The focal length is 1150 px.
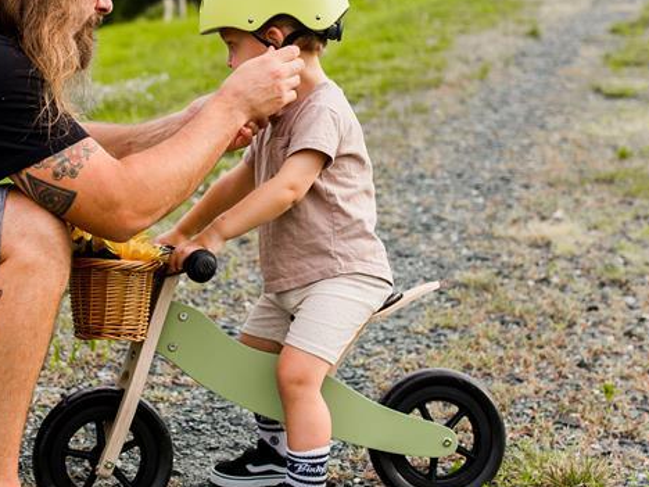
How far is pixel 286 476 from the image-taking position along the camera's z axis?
343 centimetres

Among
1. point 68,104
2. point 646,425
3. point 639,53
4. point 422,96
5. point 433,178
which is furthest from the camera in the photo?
point 639,53

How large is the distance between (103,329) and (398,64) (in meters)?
9.78

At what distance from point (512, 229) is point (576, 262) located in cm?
68

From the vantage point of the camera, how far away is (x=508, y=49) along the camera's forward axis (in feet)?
46.3

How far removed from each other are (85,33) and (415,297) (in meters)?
1.28

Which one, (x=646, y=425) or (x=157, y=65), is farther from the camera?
(x=157, y=65)

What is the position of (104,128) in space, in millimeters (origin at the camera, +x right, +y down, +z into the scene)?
(-693, -363, 3566)

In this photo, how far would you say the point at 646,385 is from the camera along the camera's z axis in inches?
188

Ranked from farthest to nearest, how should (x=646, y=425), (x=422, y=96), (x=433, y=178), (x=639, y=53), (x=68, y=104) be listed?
(x=639, y=53)
(x=422, y=96)
(x=433, y=178)
(x=646, y=425)
(x=68, y=104)

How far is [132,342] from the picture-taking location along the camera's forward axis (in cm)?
331

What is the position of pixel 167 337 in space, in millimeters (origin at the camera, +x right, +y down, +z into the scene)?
(-460, 275, 3339)

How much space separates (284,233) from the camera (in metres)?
3.48

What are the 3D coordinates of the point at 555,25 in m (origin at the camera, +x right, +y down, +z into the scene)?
(3.13, -2.99, 16.08)

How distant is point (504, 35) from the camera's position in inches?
600

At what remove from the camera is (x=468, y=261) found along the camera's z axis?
6.35 metres

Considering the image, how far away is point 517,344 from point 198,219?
195 cm

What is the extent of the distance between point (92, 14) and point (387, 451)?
1.57 metres

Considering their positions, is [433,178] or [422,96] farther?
[422,96]

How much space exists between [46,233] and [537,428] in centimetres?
215

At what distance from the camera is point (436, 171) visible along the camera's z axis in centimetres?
837

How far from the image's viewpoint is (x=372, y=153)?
8732 mm

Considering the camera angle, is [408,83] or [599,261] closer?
[599,261]
